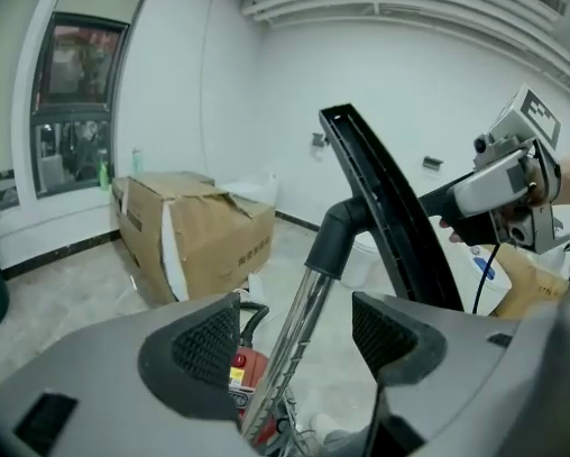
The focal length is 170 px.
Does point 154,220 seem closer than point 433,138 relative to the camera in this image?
Yes

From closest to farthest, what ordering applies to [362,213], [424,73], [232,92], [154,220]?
[362,213]
[154,220]
[424,73]
[232,92]

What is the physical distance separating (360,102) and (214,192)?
1.593m

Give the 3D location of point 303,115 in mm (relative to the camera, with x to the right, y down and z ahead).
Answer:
(188, -1226, 1587)

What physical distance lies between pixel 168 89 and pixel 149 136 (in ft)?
1.480

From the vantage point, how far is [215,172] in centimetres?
182.8

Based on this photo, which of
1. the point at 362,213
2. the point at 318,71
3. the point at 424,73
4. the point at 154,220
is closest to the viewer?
the point at 362,213

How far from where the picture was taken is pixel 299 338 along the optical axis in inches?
5.67

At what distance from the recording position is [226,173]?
193.7 cm

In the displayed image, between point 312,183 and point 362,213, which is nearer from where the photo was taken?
point 362,213

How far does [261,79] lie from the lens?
163.0 cm

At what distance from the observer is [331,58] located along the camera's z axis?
48.09 inches

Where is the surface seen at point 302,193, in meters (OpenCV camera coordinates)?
(0.200, -0.401, 1.913)

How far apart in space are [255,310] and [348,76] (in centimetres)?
215.1

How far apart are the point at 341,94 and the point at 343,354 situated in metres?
2.104

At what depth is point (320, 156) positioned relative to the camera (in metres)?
1.670

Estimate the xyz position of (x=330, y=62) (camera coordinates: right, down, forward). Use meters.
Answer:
(0.451, -1.723, 1.243)

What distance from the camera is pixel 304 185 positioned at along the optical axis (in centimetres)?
186.7

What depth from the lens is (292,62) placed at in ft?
4.612

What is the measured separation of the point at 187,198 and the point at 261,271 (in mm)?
818

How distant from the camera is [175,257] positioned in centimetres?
61.3

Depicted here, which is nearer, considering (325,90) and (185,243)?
(185,243)

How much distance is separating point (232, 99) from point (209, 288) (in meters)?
1.935
